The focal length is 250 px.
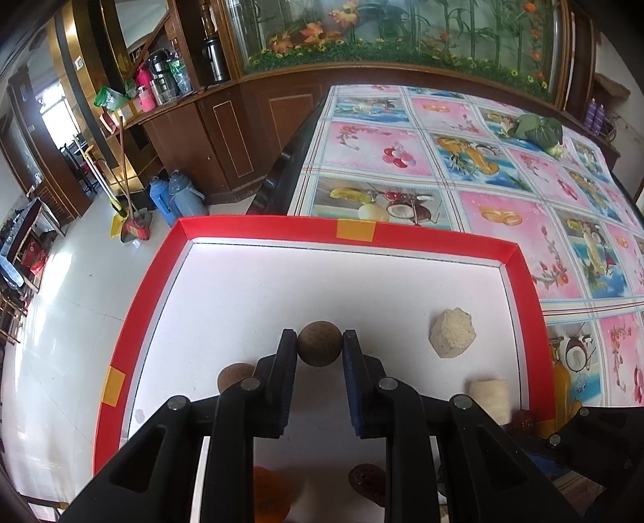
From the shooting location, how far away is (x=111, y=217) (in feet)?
5.71

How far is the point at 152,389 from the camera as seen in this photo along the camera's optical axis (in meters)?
0.12

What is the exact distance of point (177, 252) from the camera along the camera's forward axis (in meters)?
0.17

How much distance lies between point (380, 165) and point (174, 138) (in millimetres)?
1344

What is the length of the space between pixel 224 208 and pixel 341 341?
4.924ft

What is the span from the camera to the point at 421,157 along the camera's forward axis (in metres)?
0.26

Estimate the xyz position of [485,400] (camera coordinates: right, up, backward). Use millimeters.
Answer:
(86, -67, -95)

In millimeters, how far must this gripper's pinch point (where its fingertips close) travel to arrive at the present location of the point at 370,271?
58

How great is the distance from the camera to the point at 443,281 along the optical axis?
0.507 ft

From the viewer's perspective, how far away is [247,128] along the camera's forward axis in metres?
1.16

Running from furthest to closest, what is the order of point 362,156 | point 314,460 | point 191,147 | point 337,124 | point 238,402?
point 191,147 → point 337,124 → point 362,156 → point 314,460 → point 238,402

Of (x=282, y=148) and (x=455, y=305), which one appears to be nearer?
(x=455, y=305)

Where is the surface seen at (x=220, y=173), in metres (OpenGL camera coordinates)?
(-0.570, 0.572, -1.271)

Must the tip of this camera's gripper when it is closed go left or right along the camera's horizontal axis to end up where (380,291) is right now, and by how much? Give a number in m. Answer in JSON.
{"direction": "right", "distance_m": 0.039}

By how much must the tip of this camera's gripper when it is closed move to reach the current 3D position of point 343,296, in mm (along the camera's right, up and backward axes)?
(15, 20, -22)

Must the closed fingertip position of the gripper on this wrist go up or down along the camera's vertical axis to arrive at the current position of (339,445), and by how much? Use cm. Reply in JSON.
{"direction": "down", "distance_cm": 5.3}

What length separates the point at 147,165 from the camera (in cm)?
141.5

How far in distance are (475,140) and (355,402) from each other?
15.59 inches

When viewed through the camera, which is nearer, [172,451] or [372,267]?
[172,451]

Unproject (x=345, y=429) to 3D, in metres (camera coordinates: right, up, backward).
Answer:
(0.014, -0.080, -0.108)

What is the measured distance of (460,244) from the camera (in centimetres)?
15.0

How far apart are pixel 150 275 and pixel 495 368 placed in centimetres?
23.3

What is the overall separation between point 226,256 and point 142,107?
1.60 metres

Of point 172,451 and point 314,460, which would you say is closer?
point 172,451

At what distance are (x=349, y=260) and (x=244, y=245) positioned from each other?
79 millimetres

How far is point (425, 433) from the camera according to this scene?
0.05m

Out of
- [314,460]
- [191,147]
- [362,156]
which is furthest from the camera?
[191,147]
